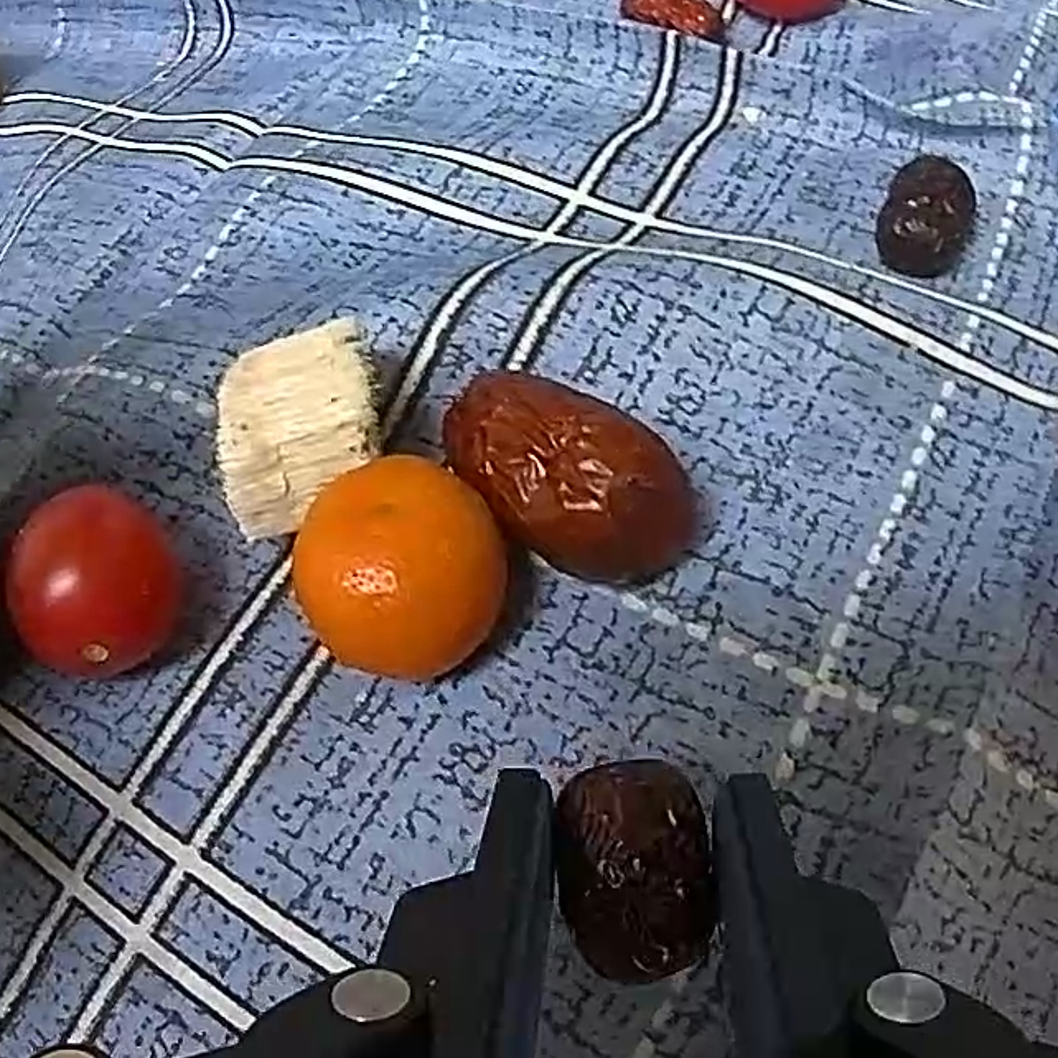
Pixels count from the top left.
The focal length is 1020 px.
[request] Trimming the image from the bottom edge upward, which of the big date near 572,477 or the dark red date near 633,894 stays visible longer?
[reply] the big date
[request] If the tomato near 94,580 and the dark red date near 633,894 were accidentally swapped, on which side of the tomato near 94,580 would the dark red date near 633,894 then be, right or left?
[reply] left
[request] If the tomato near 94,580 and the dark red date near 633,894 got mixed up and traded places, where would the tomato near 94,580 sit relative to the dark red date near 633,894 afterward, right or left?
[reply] right
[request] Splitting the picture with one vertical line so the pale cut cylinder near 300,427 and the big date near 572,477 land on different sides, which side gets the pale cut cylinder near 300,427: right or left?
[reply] left
